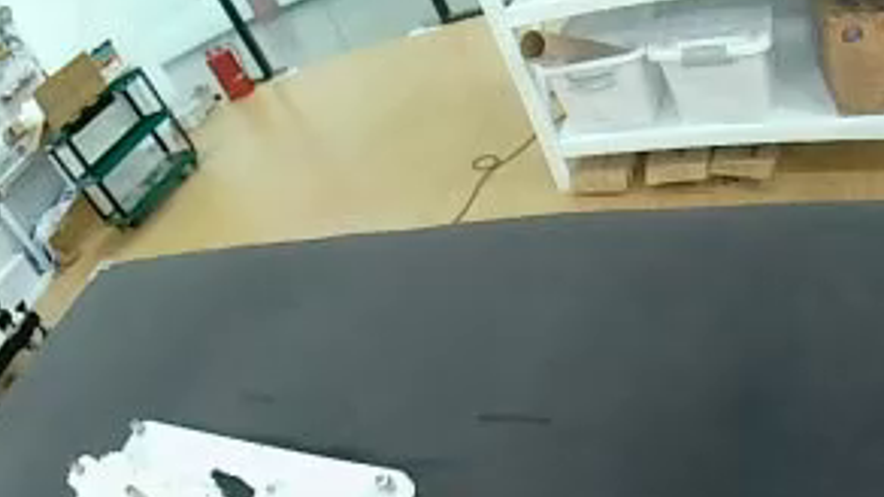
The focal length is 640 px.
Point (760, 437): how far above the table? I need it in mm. about 0 millimetres
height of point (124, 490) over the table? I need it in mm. about 16 millimetres
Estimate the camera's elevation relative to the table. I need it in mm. about 273 millimetres
